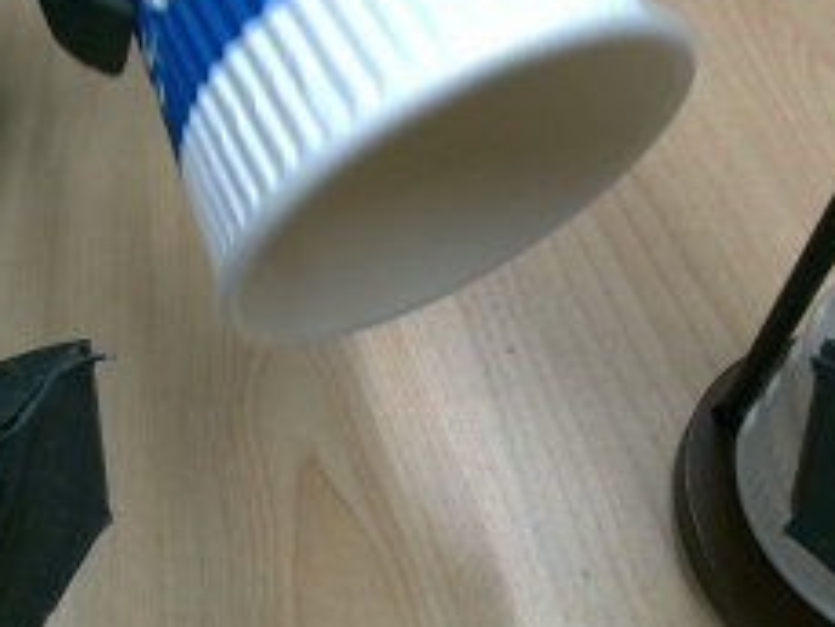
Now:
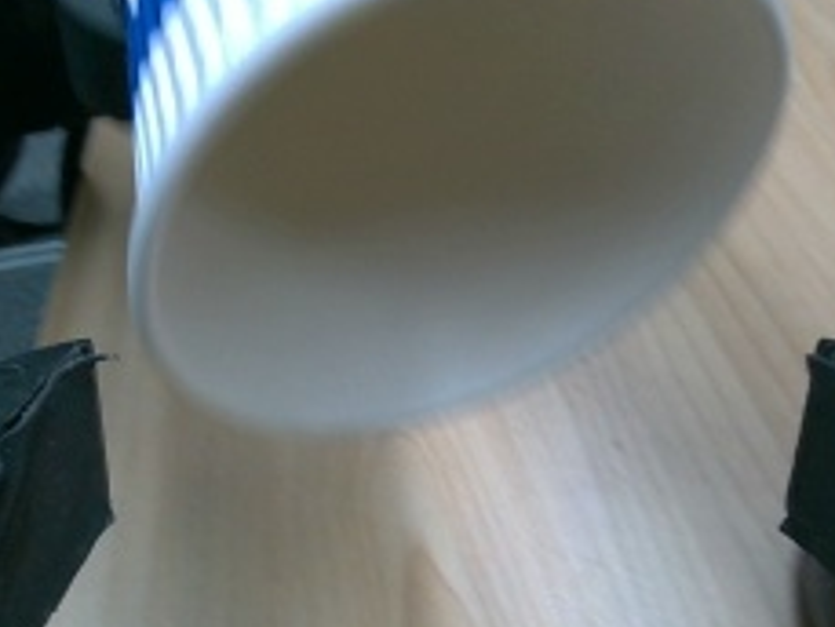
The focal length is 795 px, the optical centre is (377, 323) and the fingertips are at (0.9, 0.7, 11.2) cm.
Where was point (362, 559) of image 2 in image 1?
[251, 471]
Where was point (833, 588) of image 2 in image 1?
[709, 484]
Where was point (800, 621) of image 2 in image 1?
[675, 514]
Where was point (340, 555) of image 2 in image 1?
[229, 468]
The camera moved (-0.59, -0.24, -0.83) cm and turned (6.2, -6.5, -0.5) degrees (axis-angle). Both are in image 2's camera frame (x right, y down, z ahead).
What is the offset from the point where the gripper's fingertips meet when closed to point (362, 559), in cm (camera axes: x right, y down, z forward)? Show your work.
Same point in image 1: (251, 471)
Lens distortion: small
Without the rotation = (251, 471) rotated by (-6.2, 6.5, 0.5) degrees = (339, 559)
Disparity in x = 339 - 362 = -23 px
Pixels from centre = 339 - 377 = -38 px
Depth = (focal length * move right - pixels from centre * move ahead) / disparity = (795 * (-0.59) - (-38) * (-0.83)) / (-23) = (-469.05 - 31.54) / (-23) = -500.59 / (-23) = 21.8 cm
Right of the camera = (x - centre x) * depth / focal length = (362 - 377) * 21.8 / 795 = -0.4 cm
Down from the camera = (y - centre y) * depth / focal length = (559 - 323) * 21.8 / 795 = 6.5 cm
From the fingertips = (right, down, depth) - fingertips = (-0.4, 6.5, 21.8) - (0.9, 0.7, 11.2) = (-1.3, 5.8, 10.6) cm
Is that point where the fingertips would close? no
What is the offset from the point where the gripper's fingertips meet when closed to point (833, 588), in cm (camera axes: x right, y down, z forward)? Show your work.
Same point in image 1: (709, 484)
Lens distortion: small
Without the rotation = (709, 484) rotated by (-6.2, 6.5, 0.5) degrees = (831, 592)
Disparity in y = 592 - 588 = 4 px, too small to triangulate
Depth by eye ~ 18.6 cm
Right of the camera ~ 10.8 cm
Down from the camera ~ 6.3 cm
From the fingertips = (right, down, depth) - fingertips = (10.8, 6.3, 18.6) - (0.9, 0.7, 11.2) = (9.9, 5.6, 7.4) cm
Is that point where the fingertips would close? no
